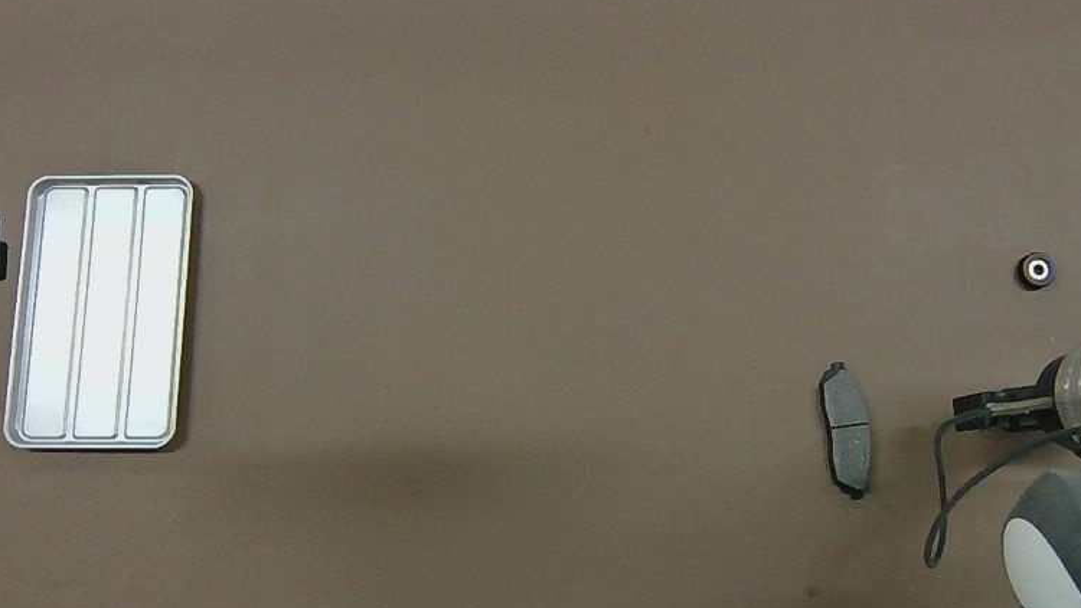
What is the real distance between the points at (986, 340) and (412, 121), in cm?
55.5
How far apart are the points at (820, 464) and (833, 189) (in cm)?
24.8
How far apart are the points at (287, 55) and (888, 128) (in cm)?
55.4
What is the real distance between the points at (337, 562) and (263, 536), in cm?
6.8
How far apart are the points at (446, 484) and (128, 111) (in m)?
0.45
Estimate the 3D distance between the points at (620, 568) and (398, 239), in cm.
35.1
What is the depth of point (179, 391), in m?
0.86
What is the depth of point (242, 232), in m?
0.88
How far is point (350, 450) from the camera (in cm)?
86.2
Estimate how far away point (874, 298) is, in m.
0.88
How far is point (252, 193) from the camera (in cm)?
89.0
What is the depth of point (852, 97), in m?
0.91
